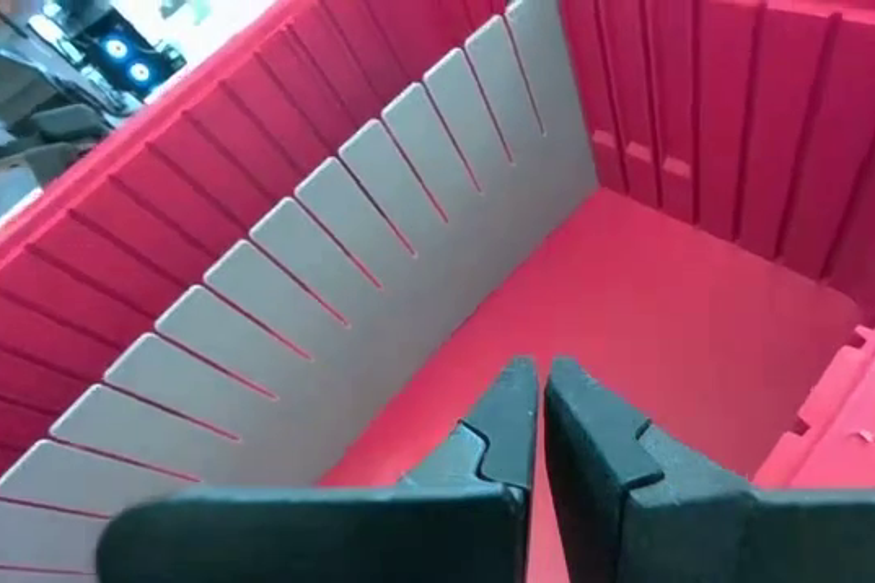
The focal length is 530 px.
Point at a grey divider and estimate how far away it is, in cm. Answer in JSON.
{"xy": [284, 376], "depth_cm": 32.7}
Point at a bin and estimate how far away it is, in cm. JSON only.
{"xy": [675, 192], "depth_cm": 39.1}
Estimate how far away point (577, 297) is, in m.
0.41
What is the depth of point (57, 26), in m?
2.02
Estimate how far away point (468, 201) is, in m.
0.37
